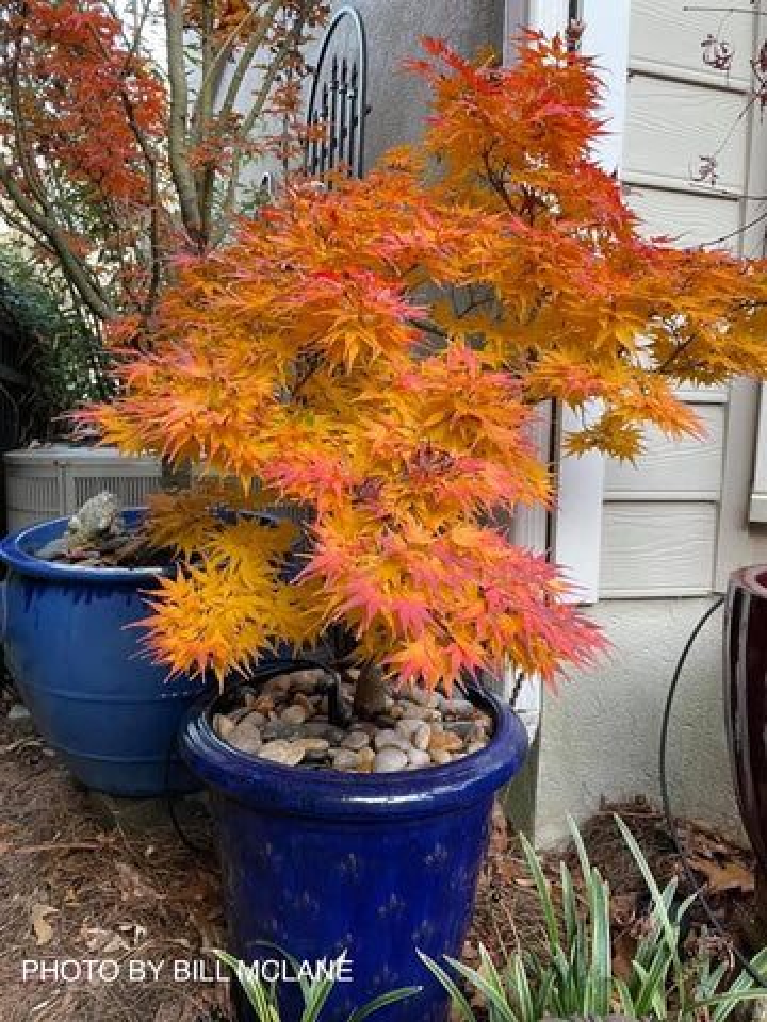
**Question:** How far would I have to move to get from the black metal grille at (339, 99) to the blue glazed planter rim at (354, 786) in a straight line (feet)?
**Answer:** 7.0

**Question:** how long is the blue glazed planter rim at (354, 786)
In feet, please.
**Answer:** 1.3

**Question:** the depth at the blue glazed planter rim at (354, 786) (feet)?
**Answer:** 4.9

